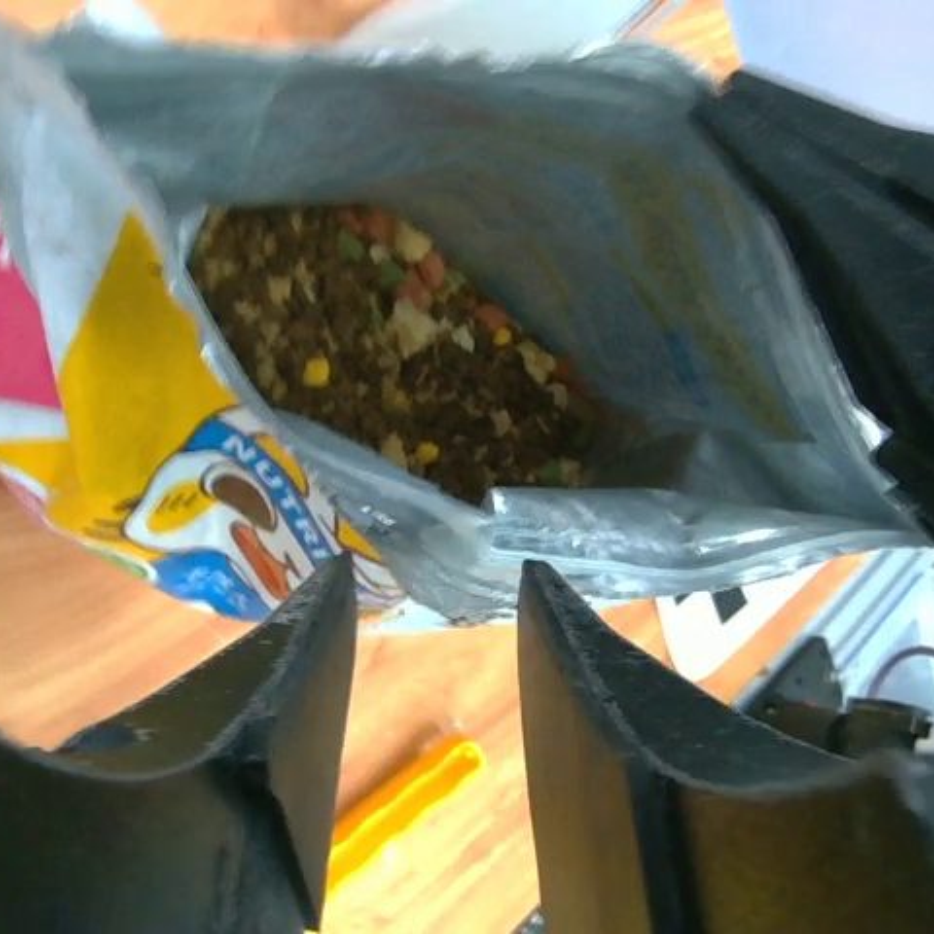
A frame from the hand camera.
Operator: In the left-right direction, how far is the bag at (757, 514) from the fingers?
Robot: right 8.7cm
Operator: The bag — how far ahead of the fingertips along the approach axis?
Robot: 5.5cm
